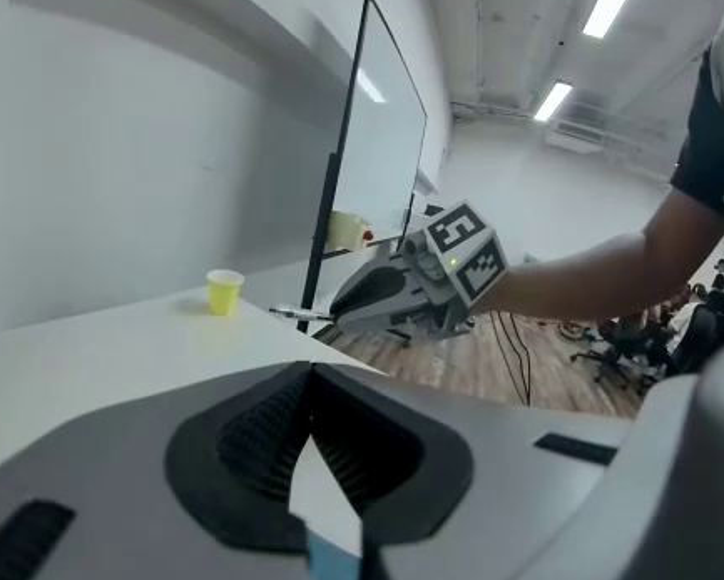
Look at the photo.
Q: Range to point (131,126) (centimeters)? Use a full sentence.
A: From the viewpoint of this photo, point (131,126) is 33.9 centimetres away.
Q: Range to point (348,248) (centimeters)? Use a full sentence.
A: From the viewpoint of this photo, point (348,248) is 76.8 centimetres away.
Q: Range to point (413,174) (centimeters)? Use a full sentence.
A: From the viewpoint of this photo, point (413,174) is 167.8 centimetres away.
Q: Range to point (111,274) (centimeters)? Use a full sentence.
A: From the viewpoint of this photo, point (111,274) is 43.7 centimetres away.
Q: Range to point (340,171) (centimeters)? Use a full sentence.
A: From the viewpoint of this photo, point (340,171) is 69.7 centimetres away.
